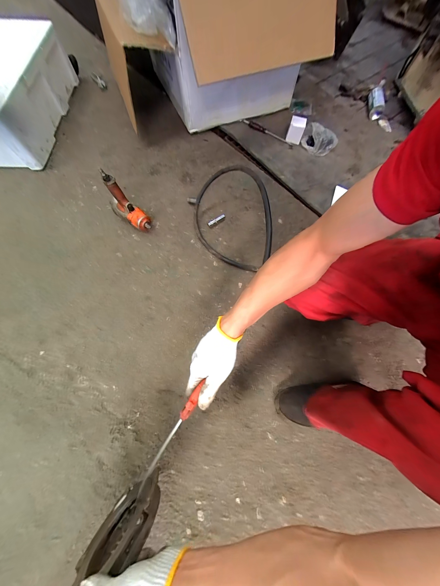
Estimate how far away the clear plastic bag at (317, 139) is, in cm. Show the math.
Edges: (305, 129), (335, 147)
Real size ≈ 16.5 cm
Size in the image = √((335 − 305)² + (147 − 129)²) = 35 px
Focal length ≈ 200 px
Depth = focal length × real size / size in the image = 200 × 16.5 / 35 = 94.3 cm
